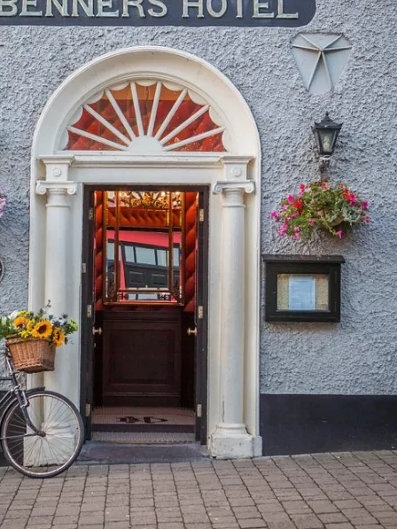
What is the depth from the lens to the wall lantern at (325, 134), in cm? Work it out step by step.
Edge pixels: (330, 117), (318, 155)
Physical size across the line of sight ~ 32.3 cm
Size in pixels = sqrt((330 - 318)**2 + (155 - 117)**2) = 40 px
Focal length ~ 850 px
Distance = focal length * physical size / size in pixels = 850 * 32.3 / 40 = 686.4 cm
